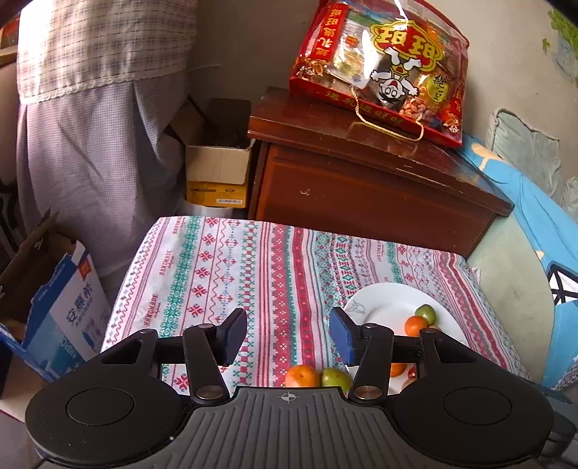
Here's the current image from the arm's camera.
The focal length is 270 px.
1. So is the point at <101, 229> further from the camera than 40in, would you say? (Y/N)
N.
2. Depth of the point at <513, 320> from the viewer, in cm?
34.6cm.
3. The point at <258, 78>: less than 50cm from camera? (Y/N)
N.
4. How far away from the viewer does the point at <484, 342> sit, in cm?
32.7cm.
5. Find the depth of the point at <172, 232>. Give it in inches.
13.8in.
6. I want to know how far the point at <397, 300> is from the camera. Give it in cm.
35.2cm.
